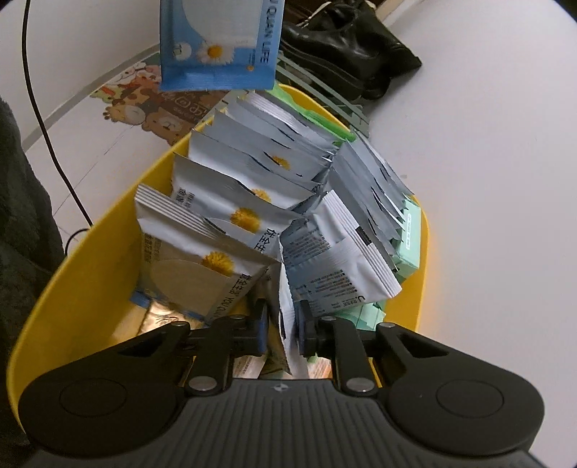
Operator: Can you tell if the spot at pixel (492, 233) is more than 0.1 m away from the camera? True or false?
Robot: True
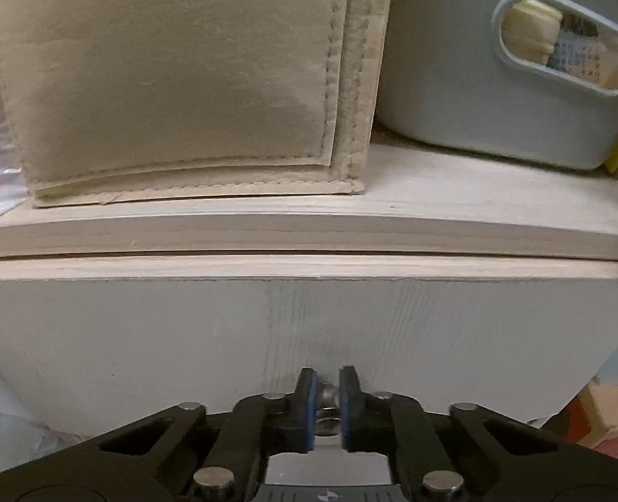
Operator: Can you tell if the spot at pixel (234, 303) is more than 0.29 m away from the camera? True or false?
Robot: False
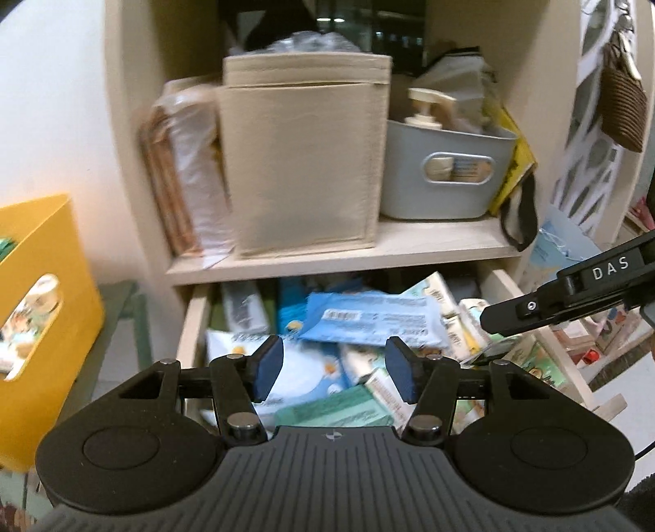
Operator: Can you tell if the spot at pixel (185, 442) is more than 0.1 m away from the camera? True or false?
Robot: False
